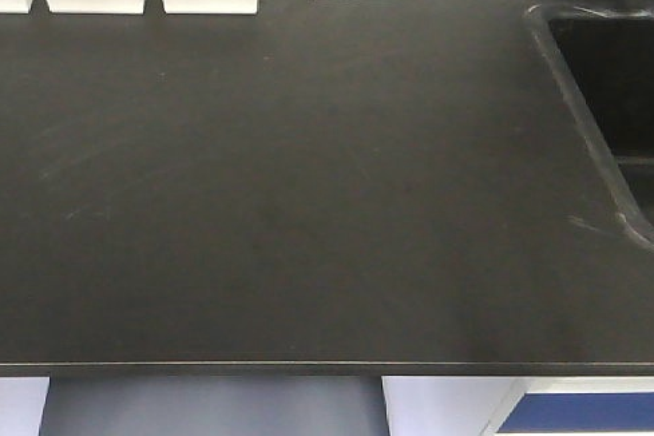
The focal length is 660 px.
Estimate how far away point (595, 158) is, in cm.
74.6
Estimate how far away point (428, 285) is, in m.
0.627
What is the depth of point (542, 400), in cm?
69.1
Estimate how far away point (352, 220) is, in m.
0.677
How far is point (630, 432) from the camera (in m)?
0.748
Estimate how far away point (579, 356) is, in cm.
58.5
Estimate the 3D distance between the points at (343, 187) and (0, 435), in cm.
68.3
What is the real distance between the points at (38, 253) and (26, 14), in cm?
43.7
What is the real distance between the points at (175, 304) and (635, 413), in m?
0.514
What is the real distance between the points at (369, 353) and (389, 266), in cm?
9.9
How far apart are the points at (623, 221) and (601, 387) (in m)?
0.171
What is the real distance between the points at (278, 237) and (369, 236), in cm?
9.1
